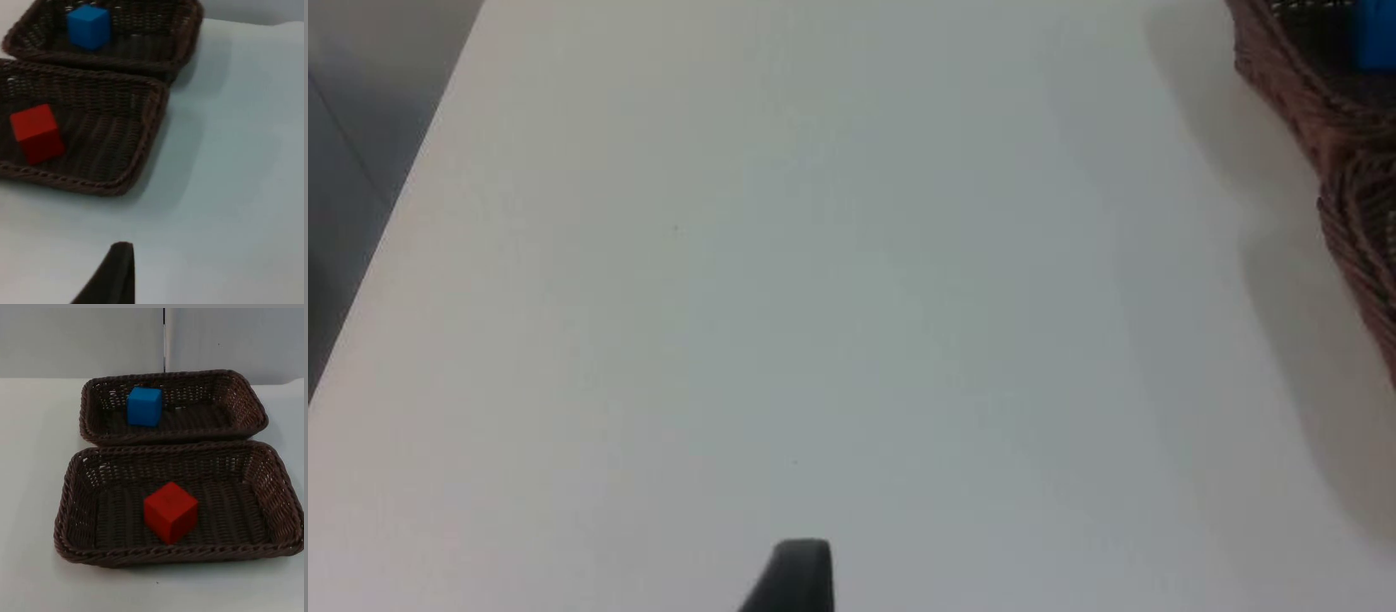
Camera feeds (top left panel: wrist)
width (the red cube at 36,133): 50 millimeters
